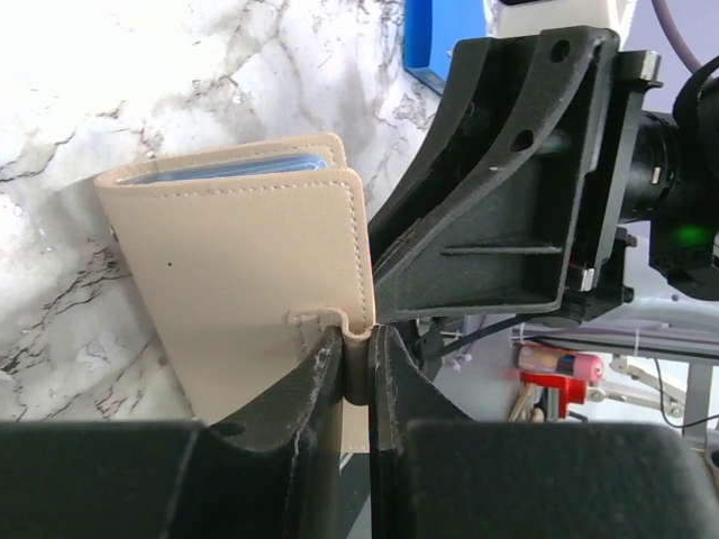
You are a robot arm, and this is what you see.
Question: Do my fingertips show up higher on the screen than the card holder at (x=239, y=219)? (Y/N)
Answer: N

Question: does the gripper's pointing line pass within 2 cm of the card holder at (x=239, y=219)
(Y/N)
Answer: N

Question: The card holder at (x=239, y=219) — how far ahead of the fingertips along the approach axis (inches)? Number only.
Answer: 0.7

